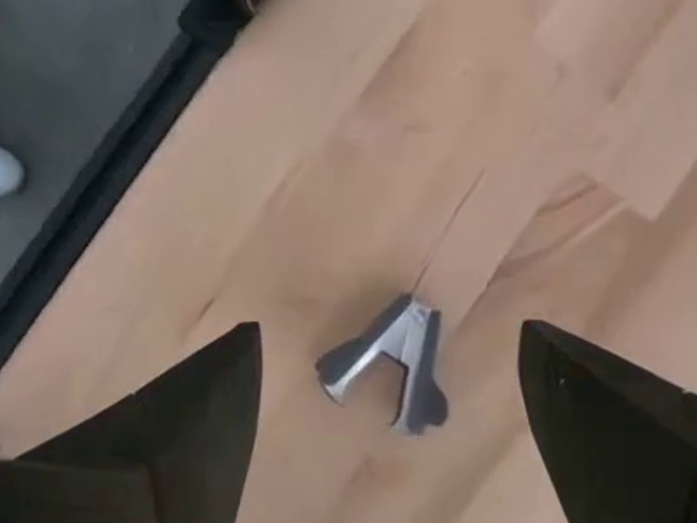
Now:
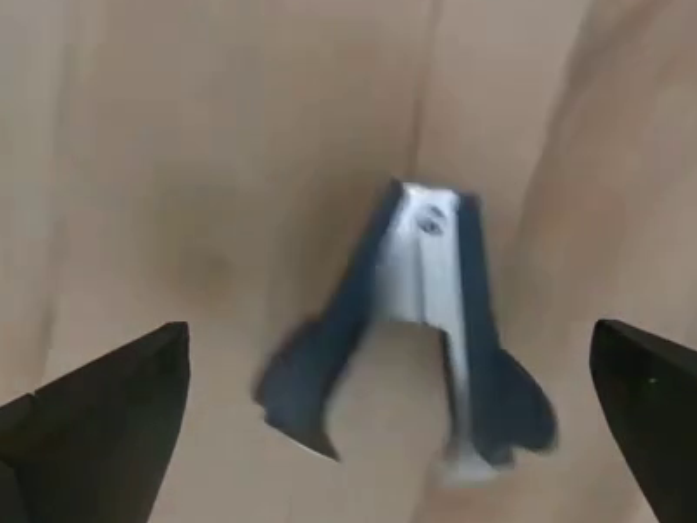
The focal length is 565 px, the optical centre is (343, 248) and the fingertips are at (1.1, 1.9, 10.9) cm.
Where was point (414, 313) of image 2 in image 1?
[396, 354]
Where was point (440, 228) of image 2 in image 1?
[420, 321]
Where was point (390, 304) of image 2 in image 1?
[388, 346]
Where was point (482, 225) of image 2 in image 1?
[439, 325]
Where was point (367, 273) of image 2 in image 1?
[383, 329]
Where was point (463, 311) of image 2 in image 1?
[419, 360]
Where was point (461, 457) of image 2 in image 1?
[398, 425]
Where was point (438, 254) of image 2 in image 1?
[416, 332]
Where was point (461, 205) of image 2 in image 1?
[431, 314]
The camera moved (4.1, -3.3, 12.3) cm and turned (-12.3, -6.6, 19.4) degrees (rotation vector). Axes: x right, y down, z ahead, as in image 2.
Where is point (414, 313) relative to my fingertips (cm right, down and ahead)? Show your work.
In image 1: (396, 354)
Lens distortion: small
With the camera's turn undone = (396, 354) rotated by (12.3, 6.6, -19.4) degrees = (473, 200)
Shift in y = 200 − 313 = -113 px
Pixels from centre = 200 − 248 = -48 px
Depth = (focal length × move down − pixels from centre × move ahead) / shift = (565 × (-3.3) − (-48) × 12.3) / (-113) = (-1864.5 − (-590.4)) / (-113) = -1274.1 / (-113) = 11.3 cm
Right of the camera = (x − centre x) × depth / focal length = (414 − 343) × 11.3 / 565 = 1.4 cm
Down from the camera = (y − centre y) × depth / focal length = (313 − 248) × 11.3 / 565 = 1.3 cm
Offset = (right, down, depth) − fingertips = (1.4, 1.3, 11.3) − (1.1, 1.9, 10.9) = (0.3, -0.6, 0.4) cm
Would the fingertips close on that exact spot? yes
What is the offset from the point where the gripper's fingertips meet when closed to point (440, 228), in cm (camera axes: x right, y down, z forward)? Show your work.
In image 1: (420, 321)
Lens distortion: small
With the camera's turn undone = (420, 321) rotated by (12.3, 6.6, -19.4) degrees = (487, 160)
Shift in y = 160 − 228 = -68 px
Pixels from centre = 160 − 248 = -88 px
Depth = (focal length × move down − pixels from centre × move ahead) / shift = (565 × (-3.3) − (-88) × 12.3) / (-68) = (-1864.5 − (-1082.4)) / (-68) = -782.1 / (-68) = 11.5 cm
Right of the camera = (x − centre x) × depth / focal length = (440 − 343) × 11.5 / 565 = 2.0 cm
Down from the camera = (y − centre y) × depth / focal length = (228 − 248) × 11.5 / 565 = -0.4 cm
Offset = (right, down, depth) − fingertips = (2.0, -0.4, 11.5) − (1.1, 1.9, 10.9) = (0.9, -2.3, 0.6) cm
Would the fingertips close on that exact spot? no
